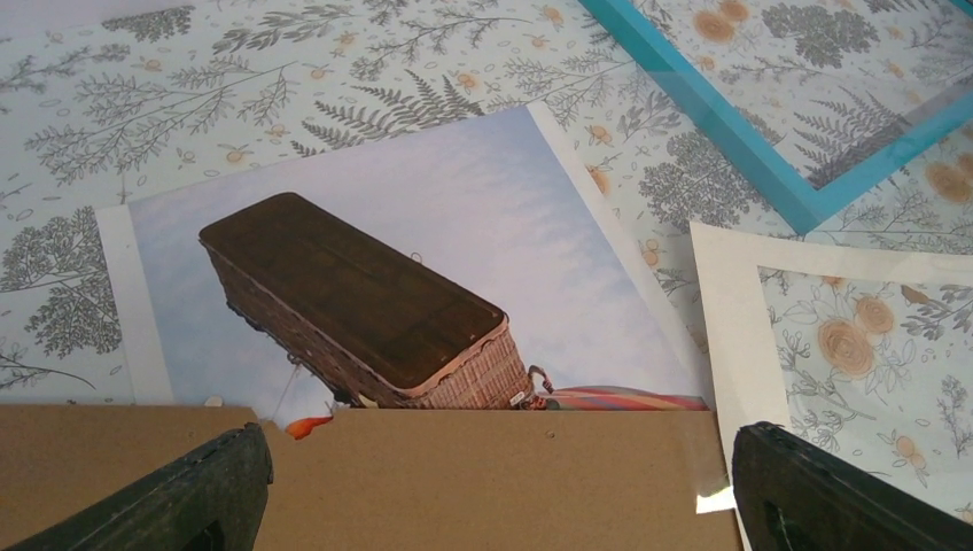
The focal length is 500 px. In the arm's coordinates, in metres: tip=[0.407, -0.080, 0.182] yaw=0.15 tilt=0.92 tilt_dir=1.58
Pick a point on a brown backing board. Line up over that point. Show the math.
Brown backing board: pixel (403, 479)
Where the gripper would land: (437, 499)
Error right in the picture ~ -0.018 m
Error up in the picture ~ 0.009 m
Picture right, in the arm's axes = (cos(yaw), sin(yaw)) = (cos(0.15), sin(0.15)) = (0.989, 0.149)
Picture up, in the arm's axes = (-sin(yaw), cos(yaw)) = (-0.149, 0.989)
Move = error right * picture right + error up * picture up = -0.018 * (0.989, 0.149) + 0.009 * (-0.149, 0.989) = (-0.019, 0.006) m
Goal = tip + move = (0.407, -0.080) + (-0.019, 0.006) = (0.388, -0.074) m
Distance to move = sqrt((-0.019)**2 + 0.006**2) = 0.01992 m
Lined up before moving (within 0.02 m)? 0.01992 < 0.02, so yes
